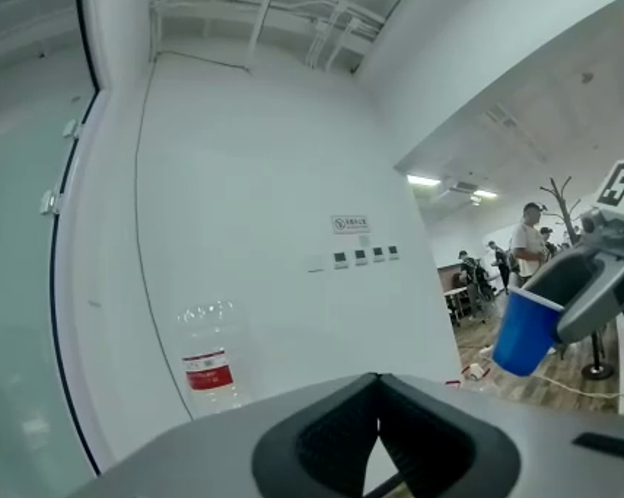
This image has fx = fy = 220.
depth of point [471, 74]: 0.94 meters
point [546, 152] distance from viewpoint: 3.32 meters
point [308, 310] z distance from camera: 1.10 meters
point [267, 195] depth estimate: 1.23 meters
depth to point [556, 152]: 3.23 meters
